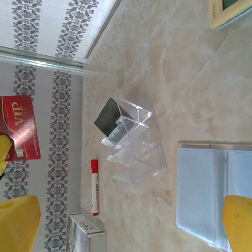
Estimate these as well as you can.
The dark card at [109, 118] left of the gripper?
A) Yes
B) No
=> A) Yes
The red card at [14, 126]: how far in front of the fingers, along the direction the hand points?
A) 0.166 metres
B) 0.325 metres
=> A) 0.166 metres
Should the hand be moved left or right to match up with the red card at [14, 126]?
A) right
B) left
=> B) left
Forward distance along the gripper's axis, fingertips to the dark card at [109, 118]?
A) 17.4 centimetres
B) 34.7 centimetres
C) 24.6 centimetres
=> C) 24.6 centimetres
